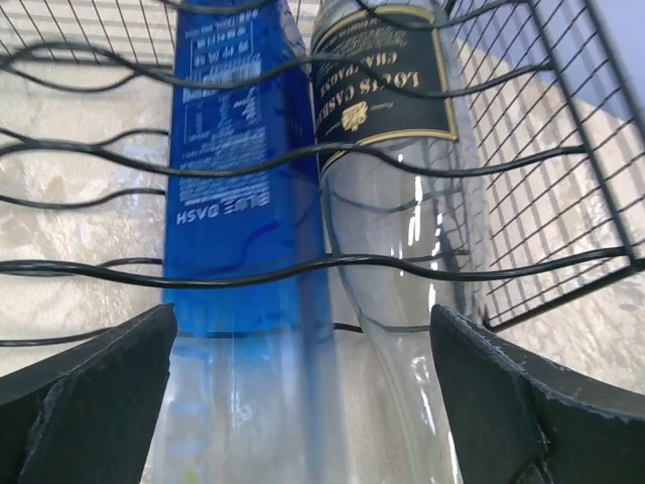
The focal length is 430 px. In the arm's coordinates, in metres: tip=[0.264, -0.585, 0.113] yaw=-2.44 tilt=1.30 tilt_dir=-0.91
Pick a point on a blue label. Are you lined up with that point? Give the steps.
Blue label: at (235, 182)
Going straight down, the gripper lands at: (296, 332)
Offset right in the image ≈ -0.029 m
Offset up in the image ≈ 0.061 m
Image right, in the arm's axes = (cos(yaw), sin(yaw)) = (cos(-2.44), sin(-2.44)) = (-0.764, -0.645)
Image up, in the arm's axes = (-sin(yaw), cos(yaw)) = (0.645, -0.764)
Move = offset right · image right + offset up · image up = -0.029 · (-0.764, -0.645) + 0.061 · (0.645, -0.764) = (0.062, -0.028) m
Target = tip + move = (0.264, -0.585) + (0.062, -0.028) = (0.326, -0.613) m
Distance to move = √(0.062² + (-0.028)²) = 0.068 m
Lined up (within 0.02 m)? 0.068 ≥ 0.02, so no
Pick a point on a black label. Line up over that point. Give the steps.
Black label: at (385, 91)
Going straight down, the gripper lands at: (296, 332)
Offset right in the image ≈ 0.036 m
Offset up in the image ≈ 0.109 m
Image right, in the arm's axes = (cos(yaw), sin(yaw)) = (cos(-2.44), sin(-2.44)) = (-0.764, -0.645)
Image up, in the arm's axes = (-sin(yaw), cos(yaw)) = (0.645, -0.764)
Move = offset right · image right + offset up · image up = 0.036 · (-0.764, -0.645) + 0.109 · (0.645, -0.764) = (0.043, -0.106) m
Target = tip + move = (0.264, -0.585) + (0.043, -0.106) = (0.307, -0.691) m
Distance to move = √(0.043² + (-0.106)²) = 0.114 m
Lined up before the move (within 0.02 m)? 0.114 ≥ 0.02, so no
